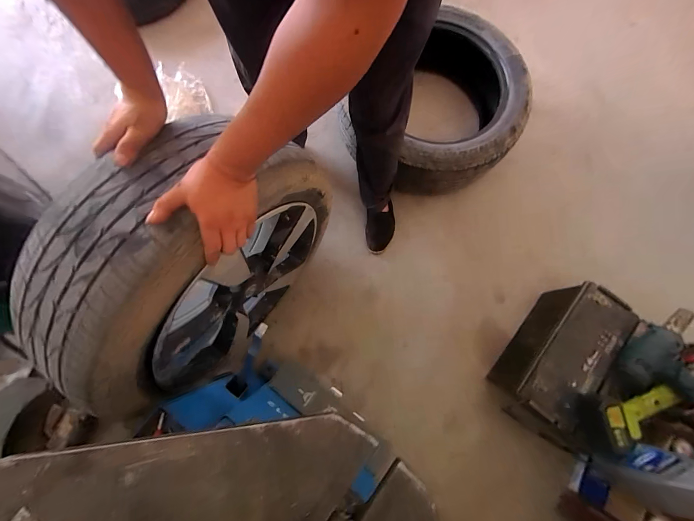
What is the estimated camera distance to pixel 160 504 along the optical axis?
11.06 inches

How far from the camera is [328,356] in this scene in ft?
3.306

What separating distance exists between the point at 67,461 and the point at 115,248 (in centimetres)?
23.1

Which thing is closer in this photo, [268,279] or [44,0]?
[268,279]

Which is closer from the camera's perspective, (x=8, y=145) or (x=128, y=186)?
(x=128, y=186)

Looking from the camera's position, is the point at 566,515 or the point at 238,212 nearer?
the point at 238,212

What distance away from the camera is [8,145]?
1.104m

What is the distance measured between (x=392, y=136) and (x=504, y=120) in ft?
1.596

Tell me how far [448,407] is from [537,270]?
572 millimetres

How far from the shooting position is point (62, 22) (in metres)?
1.226

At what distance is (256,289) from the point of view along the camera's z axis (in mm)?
737

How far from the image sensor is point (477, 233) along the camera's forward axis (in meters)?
1.117

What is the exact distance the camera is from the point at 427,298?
102.9cm

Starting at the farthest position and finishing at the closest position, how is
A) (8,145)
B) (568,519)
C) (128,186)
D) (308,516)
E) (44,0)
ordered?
(44,0) → (8,145) → (568,519) → (128,186) → (308,516)

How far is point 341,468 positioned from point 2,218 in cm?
104.1

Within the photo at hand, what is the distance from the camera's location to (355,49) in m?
0.261

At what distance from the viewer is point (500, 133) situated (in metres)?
0.956

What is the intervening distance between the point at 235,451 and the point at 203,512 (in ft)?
0.185

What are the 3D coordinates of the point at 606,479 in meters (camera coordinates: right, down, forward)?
(0.714, 0.603, 0.815)

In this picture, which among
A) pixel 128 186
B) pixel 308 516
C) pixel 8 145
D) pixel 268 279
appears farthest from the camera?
pixel 8 145

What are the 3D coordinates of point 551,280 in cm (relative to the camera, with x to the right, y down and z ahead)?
(71.4, 7.0, 103.4)

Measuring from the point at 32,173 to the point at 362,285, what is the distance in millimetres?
1287

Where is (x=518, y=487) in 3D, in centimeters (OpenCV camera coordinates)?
(54.1, 71.3, 93.4)
